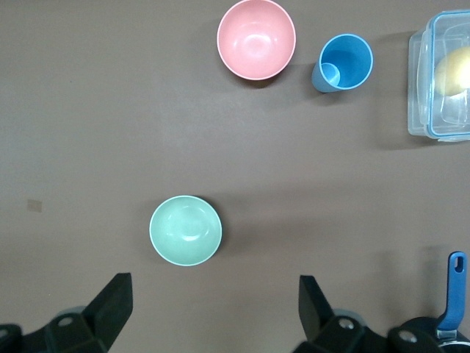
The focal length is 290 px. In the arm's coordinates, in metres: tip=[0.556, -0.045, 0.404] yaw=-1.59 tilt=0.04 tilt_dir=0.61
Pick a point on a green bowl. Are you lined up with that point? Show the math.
Green bowl: at (185, 228)
Spot straight below the gripper: (233, 189)
Offset right in the image: about -0.099 m
Offset up in the image: about -0.077 m
Image right, in the arm's axes = (cos(yaw), sin(yaw)) = (cos(-1.59), sin(-1.59)) = (-0.019, -1.000)
Image up, in the arm's axes = (-sin(yaw), cos(yaw)) = (1.000, -0.019)
Move = offset right * image right + offset up * image up = -0.099 * (-0.019, -1.000) + (-0.077) * (1.000, -0.019) = (-0.075, 0.100) m
Goal = tip + move = (0.556, -0.045) + (-0.075, 0.100) = (0.481, 0.055) m
Length of the move = sqrt((-0.075)^2 + 0.100^2) = 0.125 m
Lined up (within 0.02 m)? 0.125 >= 0.02, so no
